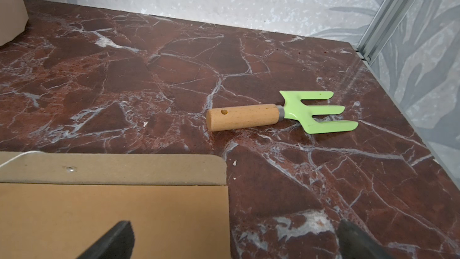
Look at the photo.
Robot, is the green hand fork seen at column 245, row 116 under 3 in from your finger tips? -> No.
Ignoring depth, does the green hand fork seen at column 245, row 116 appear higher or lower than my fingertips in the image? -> Higher.
